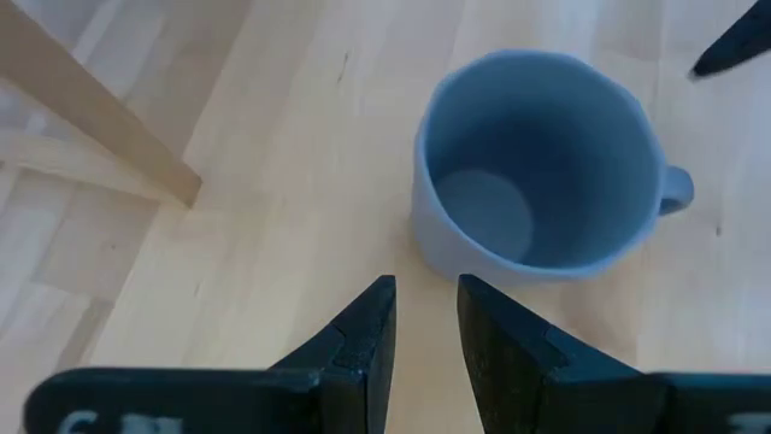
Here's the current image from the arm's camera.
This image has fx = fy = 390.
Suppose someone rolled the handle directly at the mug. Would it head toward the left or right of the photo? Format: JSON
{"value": "left"}
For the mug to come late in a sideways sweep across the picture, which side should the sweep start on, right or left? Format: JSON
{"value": "left"}
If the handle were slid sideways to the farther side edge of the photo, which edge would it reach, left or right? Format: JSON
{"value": "left"}
